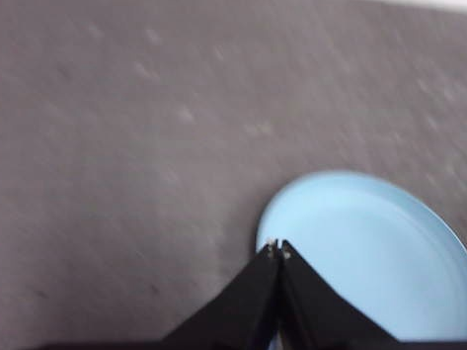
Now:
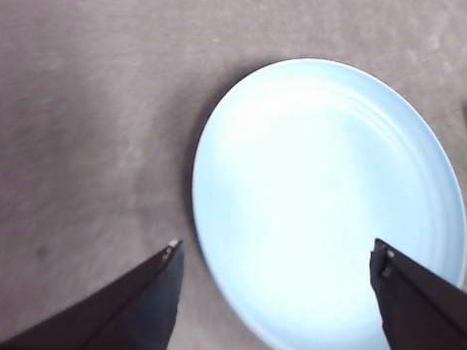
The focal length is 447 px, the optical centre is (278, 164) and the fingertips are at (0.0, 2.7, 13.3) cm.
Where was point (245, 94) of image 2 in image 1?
[292, 194]
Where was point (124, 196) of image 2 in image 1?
[211, 260]
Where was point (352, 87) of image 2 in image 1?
[379, 194]
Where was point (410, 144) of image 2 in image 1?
[433, 240]
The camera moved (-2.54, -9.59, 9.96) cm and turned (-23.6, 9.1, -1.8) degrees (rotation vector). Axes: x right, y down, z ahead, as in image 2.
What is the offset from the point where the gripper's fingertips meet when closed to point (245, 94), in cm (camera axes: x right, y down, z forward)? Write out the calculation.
In image 1: (292, 194)
Lens distortion: small
With the camera's turn undone = (292, 194) rotated by (23.6, -9.1, 1.8) degrees = (220, 2)
Shift in y = 2 - 94 = -92 px
Pixels from centre = 2 - 164 = -162 px
Depth = (focal length * move down - pixels from centre * move ahead) / shift = (447 * (-9.59) - (-162) * 9.96) / (-92) = (-4286.73 - (-1613.52)) / (-92) = -2673.21 / (-92) = 29.1 cm
Right of the camera = (x - centre x) * depth / focal length = (245 - 278) * 29.1 / 447 = -2.1 cm
Down from the camera = (y - centre y) * depth / focal length = (94 - 164) * 29.1 / 447 = -4.6 cm
Offset = (right, down, depth) - fingertips = (-2.1, -4.6, 29.1) - (0.0, 2.7, 13.3) = (-2.1, -7.3, 15.8) cm
Between the fingers? no
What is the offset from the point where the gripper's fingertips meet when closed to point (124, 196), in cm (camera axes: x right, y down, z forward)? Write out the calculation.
In image 1: (211, 260)
Lens distortion: small
With the camera's turn undone = (211, 260) rotated by (23.6, -9.1, 1.8) degrees = (135, 70)
Shift in y = 70 - 196 = -126 px
Pixels from centre = 70 - 164 = -94 px
Depth = (focal length * move down - pixels from centre * move ahead) / shift = (447 * (-9.59) - (-94) * 9.96) / (-126) = (-4286.73 - (-936.24)) / (-126) = -3350.49 / (-126) = 26.6 cm
Right of the camera = (x - centre x) * depth / focal length = (124 - 278) * 26.6 / 447 = -9.2 cm
Down from the camera = (y - centre y) * depth / focal length = (196 - 164) * 26.6 / 447 = 1.9 cm
Offset = (right, down, depth) - fingertips = (-9.2, 1.9, 26.6) - (0.0, 2.7, 13.3) = (-9.2, -0.8, 13.3) cm
Between the fingers? no
